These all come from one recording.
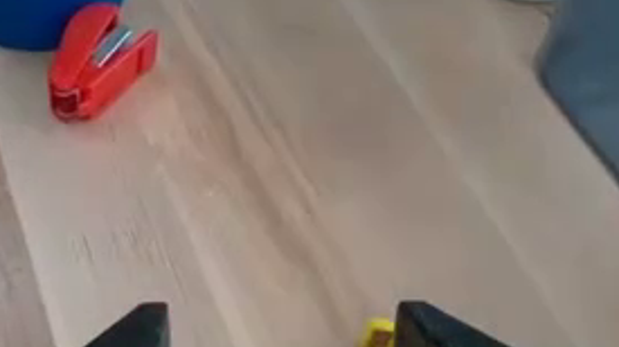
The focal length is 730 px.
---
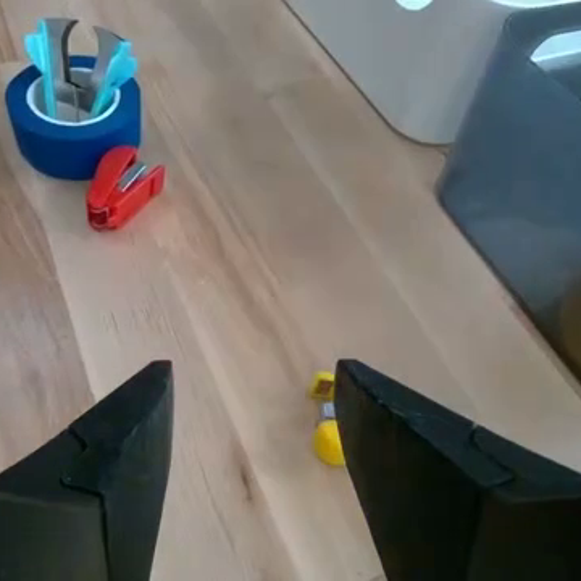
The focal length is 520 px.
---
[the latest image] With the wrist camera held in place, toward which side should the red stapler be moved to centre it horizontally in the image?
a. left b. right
b. right

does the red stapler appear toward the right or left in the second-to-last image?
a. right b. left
b. left

